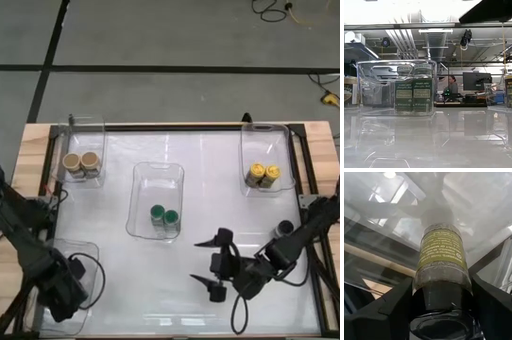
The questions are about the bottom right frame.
### Is the separation between the black-lidded spice jar at (x=442, y=260) and the camera under 10 inches? (yes/no)
Yes.

### which one closer to camera, point (x=450, y=279) or point (x=468, y=230)?
Point (x=450, y=279), I think.

### Can you tell how far point (x=423, y=299) is from the camera? No need to be exact.
Roughly 4 inches.

### please estimate depth for point (x=419, y=236)
No need to be exact.
The camera is 8 inches from point (x=419, y=236).

### Length of the straight line joining point (x=468, y=230) and point (x=457, y=316)? No need to be exact.
5 inches or so.

### Next, the distance between point (x=491, y=181) and point (x=454, y=286). No need to be exact.
I'd say 5 inches.

### What depth would a depth sensor at the camera report for point (x=491, y=181)? No need to be exact.
Depth: 6 inches.

### Length of the straight line joining point (x=450, y=279) and point (x=419, y=236)? No need to be exact.
Somewhere around 4 inches.

